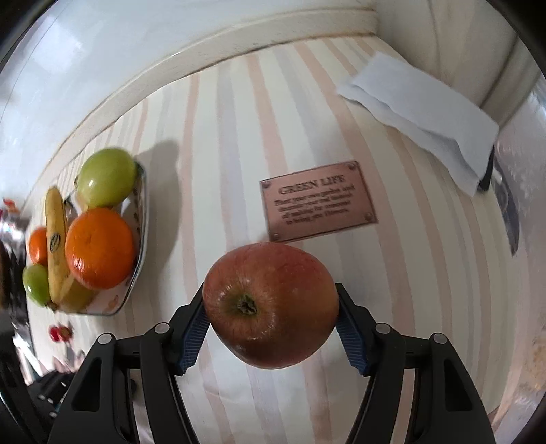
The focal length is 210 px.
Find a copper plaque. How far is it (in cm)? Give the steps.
Pixel: (319, 202)
Edge pixels: (264, 213), (368, 190)
Size in the image = √((368 − 264)² + (213 − 190)²) = 107 px
True size ≈ 7.2 cm
Depth = focal length × true size / size in the image = 210 × 7.2 / 107 = 14.1 cm
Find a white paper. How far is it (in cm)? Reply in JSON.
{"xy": [419, 115], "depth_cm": 11.5}
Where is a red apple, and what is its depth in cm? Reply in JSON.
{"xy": [271, 303], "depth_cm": 7.3}
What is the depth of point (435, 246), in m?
0.110
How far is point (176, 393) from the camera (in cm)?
4.5
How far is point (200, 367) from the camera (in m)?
0.127
